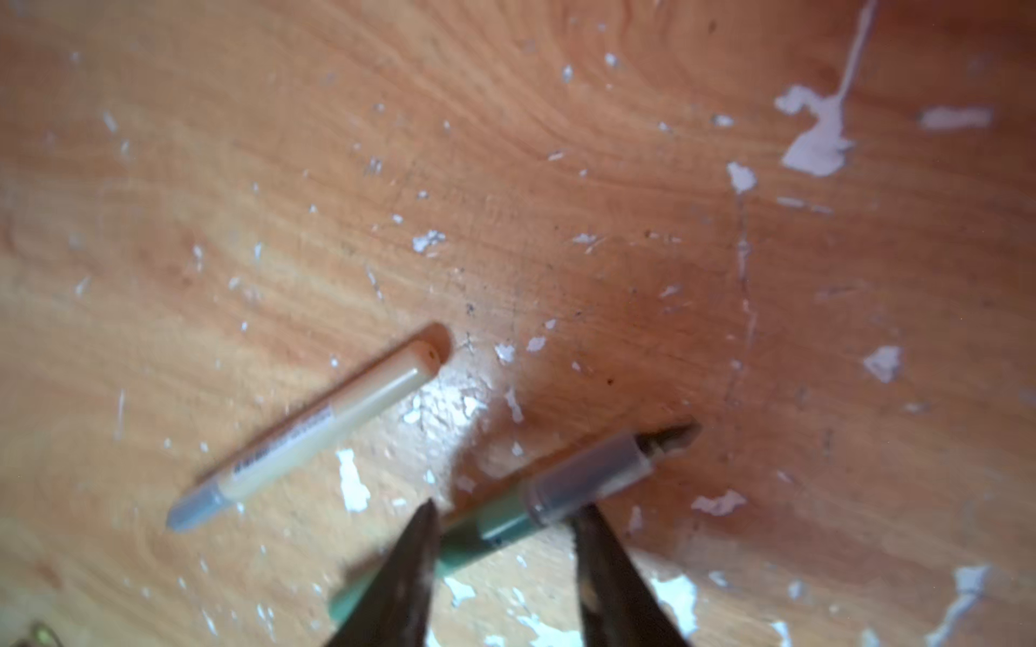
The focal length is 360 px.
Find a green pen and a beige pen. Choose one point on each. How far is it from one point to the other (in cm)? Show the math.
Green pen: at (492, 529), depth ≈ 9.2 cm
Beige pen: at (320, 426), depth ≈ 9.7 cm
Difference in the image plane ≈ 5.2 cm
Depth difference = 9.7 - 9.2 = 0.5 cm
Distance = √(difference in the image plane² + depth difference²) = √(5.2² + 0.5²) = 5.2 cm
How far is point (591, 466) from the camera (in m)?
0.086
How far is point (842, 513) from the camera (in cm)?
8.2
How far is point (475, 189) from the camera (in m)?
0.086
